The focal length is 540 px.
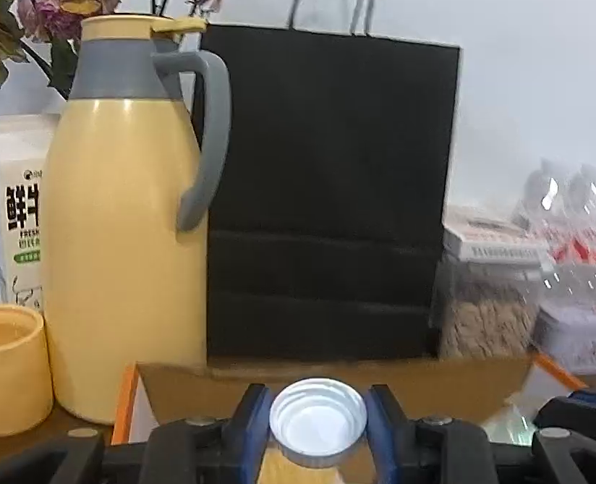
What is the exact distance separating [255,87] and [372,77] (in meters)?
0.11

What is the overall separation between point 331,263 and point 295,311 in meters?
0.06

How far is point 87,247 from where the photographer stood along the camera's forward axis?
0.37 metres

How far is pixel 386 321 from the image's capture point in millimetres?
537

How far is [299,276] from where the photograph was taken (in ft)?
1.74

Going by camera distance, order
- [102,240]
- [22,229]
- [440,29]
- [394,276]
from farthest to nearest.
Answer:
[440,29] > [394,276] > [22,229] > [102,240]

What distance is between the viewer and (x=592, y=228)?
23.46 inches

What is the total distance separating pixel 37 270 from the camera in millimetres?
457

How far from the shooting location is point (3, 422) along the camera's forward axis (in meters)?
0.36

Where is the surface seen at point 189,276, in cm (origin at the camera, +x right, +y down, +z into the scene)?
(-8.3, 2.6, 40.5)

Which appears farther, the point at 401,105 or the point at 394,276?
the point at 394,276

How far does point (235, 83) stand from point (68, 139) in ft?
0.61

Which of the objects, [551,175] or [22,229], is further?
[551,175]

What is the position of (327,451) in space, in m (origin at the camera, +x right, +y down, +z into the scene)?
(0.007, 0.050, 0.123)

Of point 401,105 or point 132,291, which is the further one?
point 401,105

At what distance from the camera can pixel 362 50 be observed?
1.596 ft

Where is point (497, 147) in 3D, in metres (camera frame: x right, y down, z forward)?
(0.241, -0.116, 0.617)

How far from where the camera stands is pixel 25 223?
0.45 m

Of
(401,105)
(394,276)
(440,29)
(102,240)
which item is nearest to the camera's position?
(102,240)

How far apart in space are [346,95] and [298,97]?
0.150 ft

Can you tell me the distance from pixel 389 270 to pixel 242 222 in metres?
0.15

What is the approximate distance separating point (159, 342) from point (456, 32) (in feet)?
1.55

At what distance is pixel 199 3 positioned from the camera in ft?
1.20
